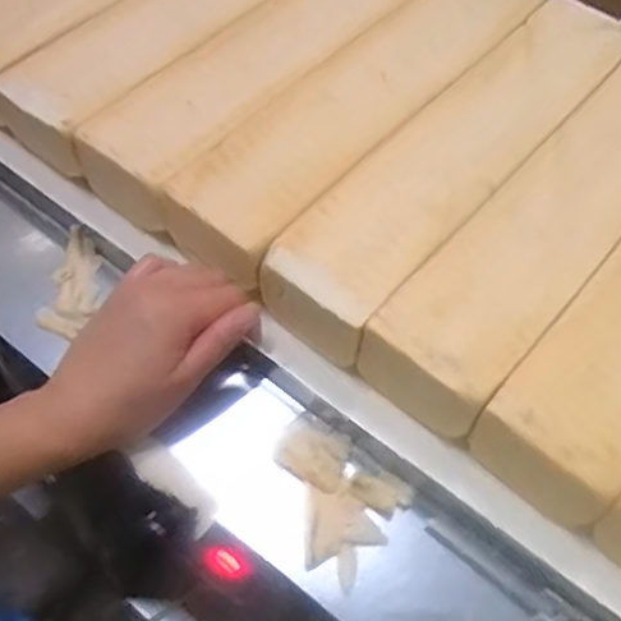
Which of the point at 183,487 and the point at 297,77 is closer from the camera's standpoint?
the point at 183,487

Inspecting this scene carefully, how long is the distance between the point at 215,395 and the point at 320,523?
0.316 feet

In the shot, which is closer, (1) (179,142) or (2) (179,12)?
(1) (179,142)

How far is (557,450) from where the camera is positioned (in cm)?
39.6

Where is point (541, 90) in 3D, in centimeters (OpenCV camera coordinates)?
(16.3, -15.6, 55.2)

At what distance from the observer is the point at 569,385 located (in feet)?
1.37

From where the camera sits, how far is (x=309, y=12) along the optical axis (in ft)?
1.89

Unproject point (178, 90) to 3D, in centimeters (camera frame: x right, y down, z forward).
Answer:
(-9.0, -14.9, 52.5)

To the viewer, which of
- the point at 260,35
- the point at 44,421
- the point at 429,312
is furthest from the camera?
the point at 260,35

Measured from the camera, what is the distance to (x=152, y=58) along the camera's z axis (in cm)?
53.4

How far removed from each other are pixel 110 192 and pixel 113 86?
0.07 m

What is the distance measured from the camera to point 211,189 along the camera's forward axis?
0.47 m

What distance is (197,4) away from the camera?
1.869ft

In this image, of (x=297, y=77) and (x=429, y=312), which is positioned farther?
(x=297, y=77)

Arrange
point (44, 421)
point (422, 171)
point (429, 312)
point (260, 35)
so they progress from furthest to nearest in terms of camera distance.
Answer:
point (260, 35) > point (422, 171) > point (429, 312) > point (44, 421)

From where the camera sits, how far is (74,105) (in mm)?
504

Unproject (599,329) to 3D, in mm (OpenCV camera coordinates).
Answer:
(161, 10, 440)

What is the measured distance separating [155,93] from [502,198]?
0.24 metres

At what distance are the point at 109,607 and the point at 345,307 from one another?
0.94 meters

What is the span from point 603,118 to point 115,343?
1.192ft

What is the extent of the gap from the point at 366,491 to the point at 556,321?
141 millimetres

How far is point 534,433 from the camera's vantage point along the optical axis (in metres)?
0.40

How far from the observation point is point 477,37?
1.895 feet
